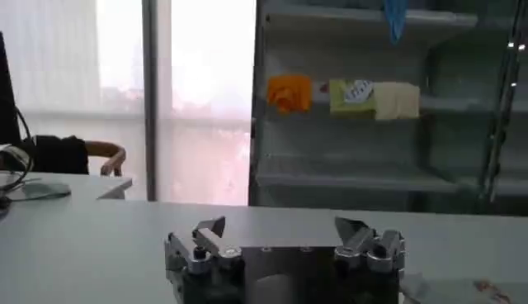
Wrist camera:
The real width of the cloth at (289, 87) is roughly 7.2 inches.
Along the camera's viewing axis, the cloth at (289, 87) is 44.1 inches out.
